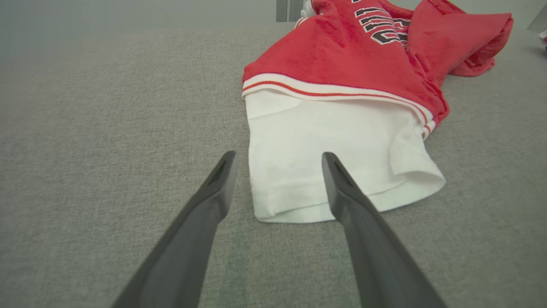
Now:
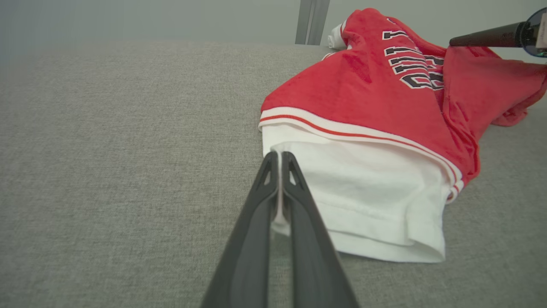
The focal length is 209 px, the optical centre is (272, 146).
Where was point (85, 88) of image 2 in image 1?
[67, 78]
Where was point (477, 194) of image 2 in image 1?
[435, 135]
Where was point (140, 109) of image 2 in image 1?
[119, 90]
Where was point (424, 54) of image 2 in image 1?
[392, 17]
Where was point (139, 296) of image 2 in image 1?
[122, 237]
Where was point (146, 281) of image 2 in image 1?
[128, 225]
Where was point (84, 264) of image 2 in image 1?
[73, 217]
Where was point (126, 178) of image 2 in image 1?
[107, 146]
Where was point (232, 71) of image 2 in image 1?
[205, 49]
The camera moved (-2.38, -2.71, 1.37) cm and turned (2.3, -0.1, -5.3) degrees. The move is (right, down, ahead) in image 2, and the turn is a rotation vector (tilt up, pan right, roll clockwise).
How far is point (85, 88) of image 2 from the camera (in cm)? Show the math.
In image 1: (67, 78)
Lens distortion: too large to triangulate
Depth: about 20.8 cm
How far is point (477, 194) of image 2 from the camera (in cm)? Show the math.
In image 1: (435, 135)
Lens distortion: too large to triangulate
Depth: about 15.3 cm
